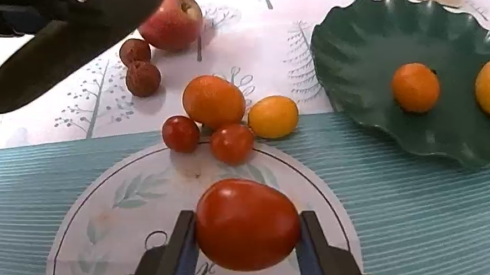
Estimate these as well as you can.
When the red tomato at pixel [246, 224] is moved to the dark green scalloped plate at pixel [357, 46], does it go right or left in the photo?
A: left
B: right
B: right
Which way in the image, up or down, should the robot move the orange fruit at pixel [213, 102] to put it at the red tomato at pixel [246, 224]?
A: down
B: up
A: down
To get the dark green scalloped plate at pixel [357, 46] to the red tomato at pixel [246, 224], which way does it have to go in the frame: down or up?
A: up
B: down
B: down
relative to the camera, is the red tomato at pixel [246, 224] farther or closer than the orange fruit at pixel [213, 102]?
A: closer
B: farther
A: closer
